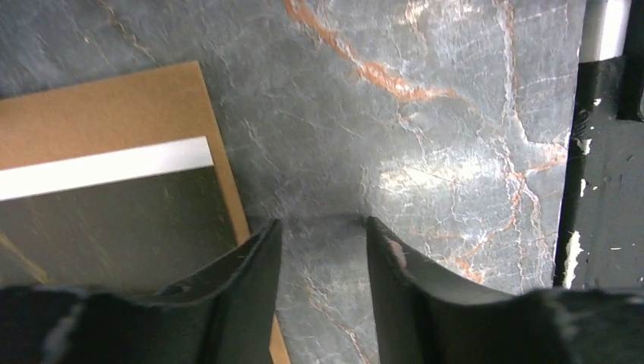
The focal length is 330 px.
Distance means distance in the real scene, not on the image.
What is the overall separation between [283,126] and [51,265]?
0.13 metres

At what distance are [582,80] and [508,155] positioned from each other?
0.132 feet

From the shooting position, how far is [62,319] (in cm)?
3.2

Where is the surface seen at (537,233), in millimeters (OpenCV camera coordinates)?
(102, 24, 157)

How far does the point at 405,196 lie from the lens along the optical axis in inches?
5.85

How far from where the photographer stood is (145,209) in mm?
144

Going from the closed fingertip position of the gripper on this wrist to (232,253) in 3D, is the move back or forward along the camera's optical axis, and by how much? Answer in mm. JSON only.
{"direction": "back", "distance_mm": 49}

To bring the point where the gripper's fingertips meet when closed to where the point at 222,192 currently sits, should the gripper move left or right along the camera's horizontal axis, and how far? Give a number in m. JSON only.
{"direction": "left", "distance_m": 0.044}

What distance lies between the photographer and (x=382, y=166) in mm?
143

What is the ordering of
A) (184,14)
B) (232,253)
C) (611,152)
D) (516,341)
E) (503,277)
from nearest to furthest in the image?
1. (516,341)
2. (232,253)
3. (184,14)
4. (611,152)
5. (503,277)

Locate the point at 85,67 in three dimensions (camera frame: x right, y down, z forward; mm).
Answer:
(-94, -45, 126)

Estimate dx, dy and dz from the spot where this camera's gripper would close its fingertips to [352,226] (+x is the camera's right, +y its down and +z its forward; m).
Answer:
(0.014, 0.002, 0.004)

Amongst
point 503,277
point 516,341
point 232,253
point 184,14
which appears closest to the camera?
point 516,341

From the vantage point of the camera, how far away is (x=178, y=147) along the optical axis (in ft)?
0.45

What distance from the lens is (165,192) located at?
0.14 m

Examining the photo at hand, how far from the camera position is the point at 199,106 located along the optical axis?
13.1 cm

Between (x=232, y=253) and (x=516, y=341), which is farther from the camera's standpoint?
(x=232, y=253)

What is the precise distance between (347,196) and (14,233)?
0.15 m

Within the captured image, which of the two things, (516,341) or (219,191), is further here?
(219,191)

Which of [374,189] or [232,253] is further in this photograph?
[374,189]

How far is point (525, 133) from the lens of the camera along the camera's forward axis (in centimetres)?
14.0

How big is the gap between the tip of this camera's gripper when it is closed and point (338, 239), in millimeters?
12

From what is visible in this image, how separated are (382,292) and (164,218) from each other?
0.10 meters

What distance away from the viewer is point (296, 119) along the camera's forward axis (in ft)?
0.44

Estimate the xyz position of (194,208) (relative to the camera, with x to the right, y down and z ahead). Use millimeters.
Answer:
(-59, 11, 145)

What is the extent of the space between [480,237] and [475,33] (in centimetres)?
9.1

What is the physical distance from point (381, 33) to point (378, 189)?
0.06 metres
